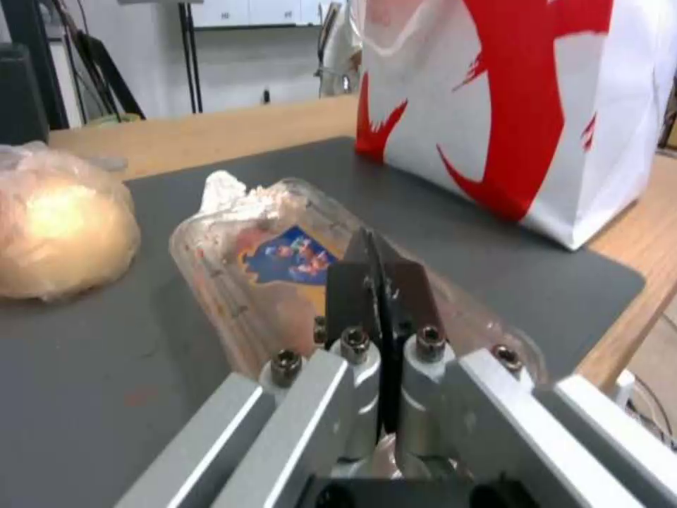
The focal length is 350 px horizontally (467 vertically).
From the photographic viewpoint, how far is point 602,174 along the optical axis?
276mm

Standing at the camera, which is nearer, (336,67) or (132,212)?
(132,212)

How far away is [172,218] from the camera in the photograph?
0.311 m

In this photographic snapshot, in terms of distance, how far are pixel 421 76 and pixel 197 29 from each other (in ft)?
8.375

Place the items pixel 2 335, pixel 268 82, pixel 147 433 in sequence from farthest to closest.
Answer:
pixel 268 82 → pixel 2 335 → pixel 147 433

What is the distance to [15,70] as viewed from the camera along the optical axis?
0.398 meters

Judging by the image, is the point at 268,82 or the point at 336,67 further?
the point at 268,82

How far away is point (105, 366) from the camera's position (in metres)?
0.183

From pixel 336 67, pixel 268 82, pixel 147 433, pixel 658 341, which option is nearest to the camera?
pixel 147 433

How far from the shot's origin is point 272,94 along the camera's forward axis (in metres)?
3.044

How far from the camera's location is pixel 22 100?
0.412 metres

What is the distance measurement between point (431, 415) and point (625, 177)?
327 mm

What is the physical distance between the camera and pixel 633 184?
325mm

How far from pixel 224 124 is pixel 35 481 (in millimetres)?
492

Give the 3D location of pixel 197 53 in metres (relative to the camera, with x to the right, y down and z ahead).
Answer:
(-1.059, -1.142, 2.568)

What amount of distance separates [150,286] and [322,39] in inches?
87.80

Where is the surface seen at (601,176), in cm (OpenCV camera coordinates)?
(21.4, -4.8, 27.5)

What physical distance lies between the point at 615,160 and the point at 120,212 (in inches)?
15.24

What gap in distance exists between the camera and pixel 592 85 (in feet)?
0.800

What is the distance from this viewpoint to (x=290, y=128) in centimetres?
56.2

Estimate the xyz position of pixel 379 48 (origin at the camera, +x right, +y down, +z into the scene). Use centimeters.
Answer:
(3.7, -13.8, 30.4)

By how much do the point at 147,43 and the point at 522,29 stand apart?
2706mm

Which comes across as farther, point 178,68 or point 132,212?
point 178,68
